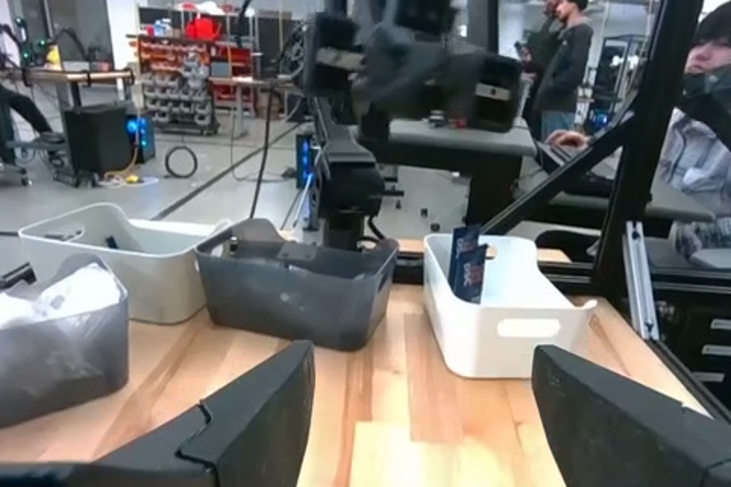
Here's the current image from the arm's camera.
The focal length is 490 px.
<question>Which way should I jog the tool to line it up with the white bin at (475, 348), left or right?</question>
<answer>right</answer>
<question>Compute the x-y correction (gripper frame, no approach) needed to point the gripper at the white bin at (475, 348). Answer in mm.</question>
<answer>right by 75, down by 158</answer>
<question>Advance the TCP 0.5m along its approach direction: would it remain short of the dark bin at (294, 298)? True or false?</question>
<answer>false</answer>
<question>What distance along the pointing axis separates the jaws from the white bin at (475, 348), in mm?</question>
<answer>303</answer>
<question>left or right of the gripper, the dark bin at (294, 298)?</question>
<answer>left</answer>
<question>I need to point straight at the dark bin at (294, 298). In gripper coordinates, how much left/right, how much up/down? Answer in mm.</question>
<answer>left by 96, down by 129</answer>
